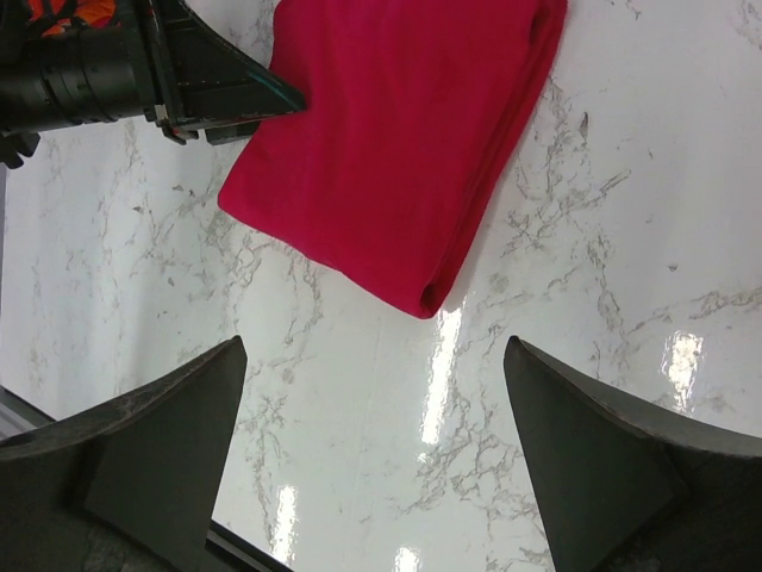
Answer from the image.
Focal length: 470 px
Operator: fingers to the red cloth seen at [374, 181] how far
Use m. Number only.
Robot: 0.177
